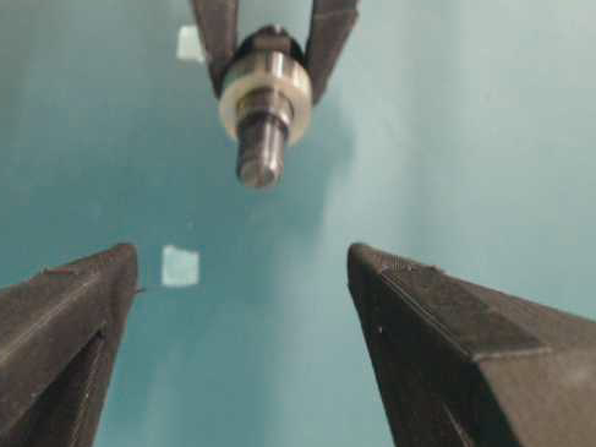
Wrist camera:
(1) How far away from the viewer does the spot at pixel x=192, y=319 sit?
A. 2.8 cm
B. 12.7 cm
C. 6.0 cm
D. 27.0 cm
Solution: D
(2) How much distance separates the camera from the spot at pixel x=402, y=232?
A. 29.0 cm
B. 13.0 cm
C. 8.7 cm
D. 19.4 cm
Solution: A
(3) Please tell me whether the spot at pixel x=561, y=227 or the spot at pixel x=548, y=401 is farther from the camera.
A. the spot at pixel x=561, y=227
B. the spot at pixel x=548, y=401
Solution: A
